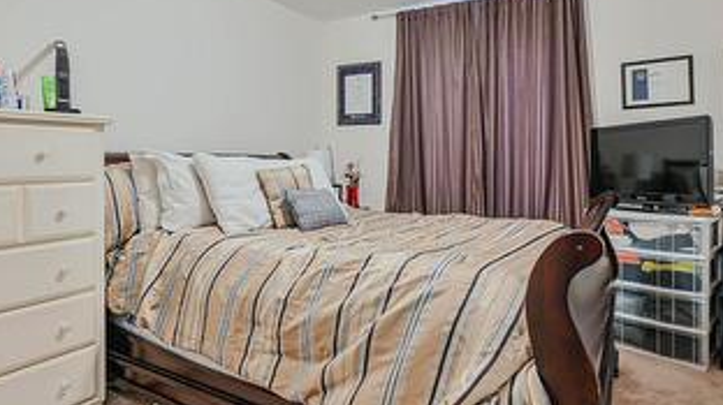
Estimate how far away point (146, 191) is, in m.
2.43
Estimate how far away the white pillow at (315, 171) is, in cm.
292.9
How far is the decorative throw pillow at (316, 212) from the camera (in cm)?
256.2
